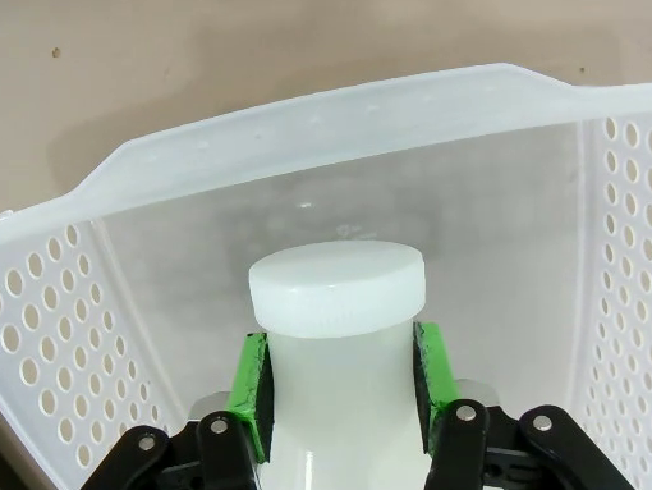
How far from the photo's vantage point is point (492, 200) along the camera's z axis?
16.2 centimetres

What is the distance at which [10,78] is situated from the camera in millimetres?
141

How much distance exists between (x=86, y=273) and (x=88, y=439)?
0.199ft

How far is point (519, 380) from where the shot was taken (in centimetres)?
19.6

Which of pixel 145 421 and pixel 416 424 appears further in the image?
pixel 145 421

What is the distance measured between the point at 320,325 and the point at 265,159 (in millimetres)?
56

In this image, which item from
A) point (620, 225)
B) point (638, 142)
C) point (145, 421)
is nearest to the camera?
point (638, 142)

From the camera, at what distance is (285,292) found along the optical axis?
123 millimetres

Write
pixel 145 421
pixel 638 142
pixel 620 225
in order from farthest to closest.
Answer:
pixel 145 421, pixel 620 225, pixel 638 142

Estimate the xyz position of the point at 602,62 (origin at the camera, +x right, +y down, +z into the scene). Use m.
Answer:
(0.102, -0.069, 0.141)

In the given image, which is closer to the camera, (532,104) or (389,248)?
(532,104)

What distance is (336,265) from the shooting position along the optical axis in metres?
0.128

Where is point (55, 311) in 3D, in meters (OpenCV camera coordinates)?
(-0.091, 0.022, 0.136)

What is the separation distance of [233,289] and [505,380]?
0.128m

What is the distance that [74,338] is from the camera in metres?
0.143

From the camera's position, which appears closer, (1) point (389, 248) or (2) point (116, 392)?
(1) point (389, 248)

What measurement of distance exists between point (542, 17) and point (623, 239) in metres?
0.085

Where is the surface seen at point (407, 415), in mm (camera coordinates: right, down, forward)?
(25, 52, 134)

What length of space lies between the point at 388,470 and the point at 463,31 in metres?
0.145

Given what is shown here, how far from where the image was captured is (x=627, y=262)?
0.145 m

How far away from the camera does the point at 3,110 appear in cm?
14.6

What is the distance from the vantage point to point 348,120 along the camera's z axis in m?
0.077

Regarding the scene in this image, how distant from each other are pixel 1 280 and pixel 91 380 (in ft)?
0.173
